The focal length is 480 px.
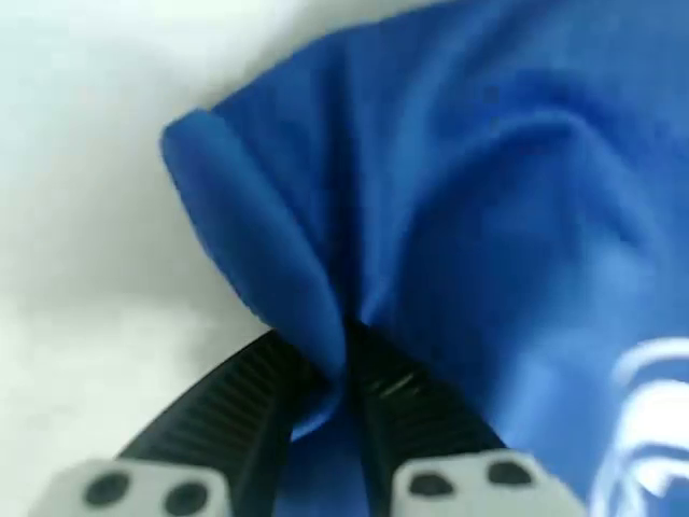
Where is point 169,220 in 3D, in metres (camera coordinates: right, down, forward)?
(-0.047, -0.010, 0.124)

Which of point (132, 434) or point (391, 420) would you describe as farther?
point (132, 434)

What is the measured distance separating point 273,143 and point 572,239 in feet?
0.270

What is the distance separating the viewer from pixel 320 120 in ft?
0.382

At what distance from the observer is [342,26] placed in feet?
0.396

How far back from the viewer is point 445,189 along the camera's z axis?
0.417 ft

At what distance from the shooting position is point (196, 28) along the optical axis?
4.59 inches

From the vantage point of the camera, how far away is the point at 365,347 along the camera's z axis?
11.7 cm

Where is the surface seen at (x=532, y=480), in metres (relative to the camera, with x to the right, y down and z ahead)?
(0.027, 0.034, 0.075)

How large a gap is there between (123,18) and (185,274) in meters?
0.062

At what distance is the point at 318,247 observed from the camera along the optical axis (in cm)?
12.1

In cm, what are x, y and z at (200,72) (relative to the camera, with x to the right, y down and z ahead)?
(-3.8, -4.5, 11.9)

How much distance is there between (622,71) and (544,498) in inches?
4.30

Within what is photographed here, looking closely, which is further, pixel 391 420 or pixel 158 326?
pixel 158 326

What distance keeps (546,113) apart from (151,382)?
0.417 ft

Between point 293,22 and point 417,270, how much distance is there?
70mm

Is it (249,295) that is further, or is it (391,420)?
(249,295)

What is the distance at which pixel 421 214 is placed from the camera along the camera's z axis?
0.128 m

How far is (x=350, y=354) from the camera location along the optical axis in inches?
4.56

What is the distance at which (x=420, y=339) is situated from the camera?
132 millimetres
